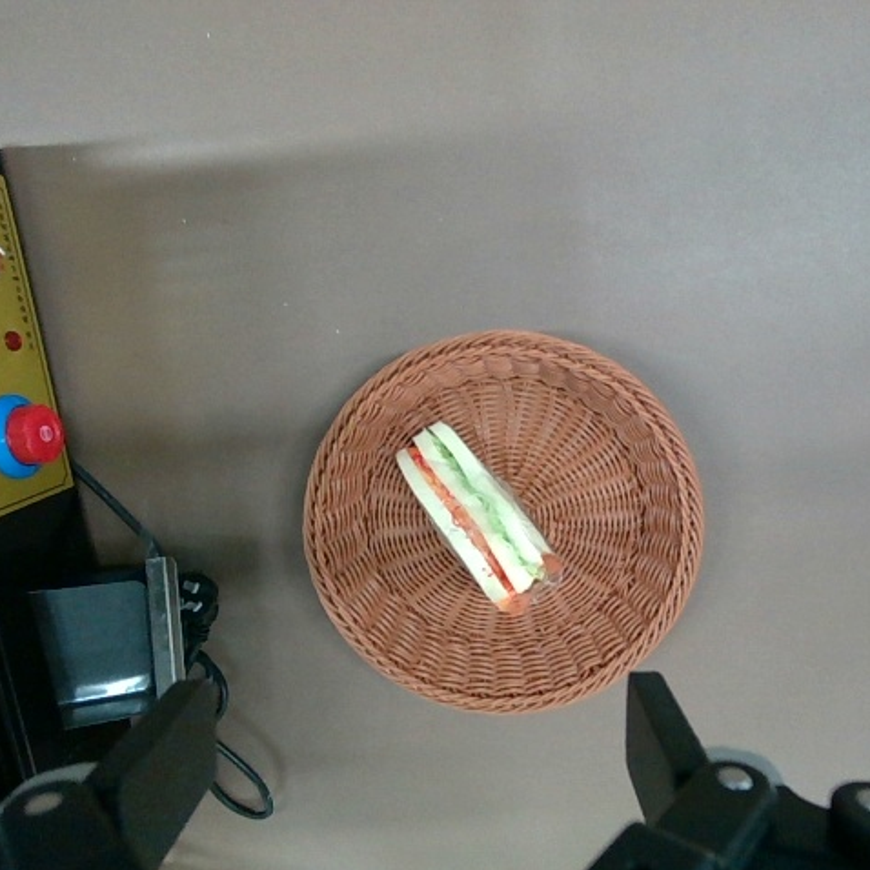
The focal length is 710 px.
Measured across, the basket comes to 29 centimetres.
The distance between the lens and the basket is 57 centimetres.
